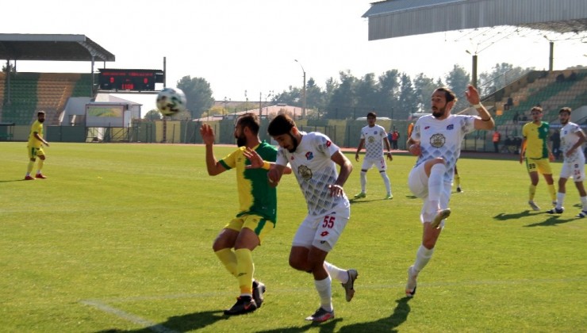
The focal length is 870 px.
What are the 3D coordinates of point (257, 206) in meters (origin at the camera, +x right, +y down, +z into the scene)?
(-0.35, 0.39, 8.54)

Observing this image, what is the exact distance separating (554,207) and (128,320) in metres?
12.9

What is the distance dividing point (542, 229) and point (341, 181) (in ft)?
27.7

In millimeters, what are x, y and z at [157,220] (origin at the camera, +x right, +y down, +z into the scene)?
(-2487, 979, 15906)

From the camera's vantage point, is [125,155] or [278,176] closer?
[278,176]

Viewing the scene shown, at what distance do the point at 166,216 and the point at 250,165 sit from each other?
8.60 meters

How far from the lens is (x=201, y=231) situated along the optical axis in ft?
46.6

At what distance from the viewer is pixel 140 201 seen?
64.5 ft

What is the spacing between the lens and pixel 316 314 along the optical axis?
7.68m

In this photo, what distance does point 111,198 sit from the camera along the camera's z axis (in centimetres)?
2038

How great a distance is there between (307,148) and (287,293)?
6.26ft

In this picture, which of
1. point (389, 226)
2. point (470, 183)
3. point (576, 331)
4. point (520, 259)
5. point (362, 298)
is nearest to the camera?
point (576, 331)

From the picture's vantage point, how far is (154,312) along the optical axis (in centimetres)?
796

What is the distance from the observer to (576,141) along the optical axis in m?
17.5

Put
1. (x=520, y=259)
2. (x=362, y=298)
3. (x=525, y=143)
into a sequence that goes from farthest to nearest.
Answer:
(x=525, y=143) > (x=520, y=259) > (x=362, y=298)

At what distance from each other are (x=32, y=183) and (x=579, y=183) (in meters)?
15.2

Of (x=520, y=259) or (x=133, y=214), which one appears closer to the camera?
(x=520, y=259)

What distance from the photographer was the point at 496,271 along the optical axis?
34.4ft

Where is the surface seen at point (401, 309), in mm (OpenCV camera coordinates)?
(1023, 1353, 8219)

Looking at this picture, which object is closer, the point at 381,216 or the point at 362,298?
the point at 362,298

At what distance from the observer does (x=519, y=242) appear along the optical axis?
13.3 metres

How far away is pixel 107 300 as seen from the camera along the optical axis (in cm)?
846

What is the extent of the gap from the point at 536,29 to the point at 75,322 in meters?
60.4
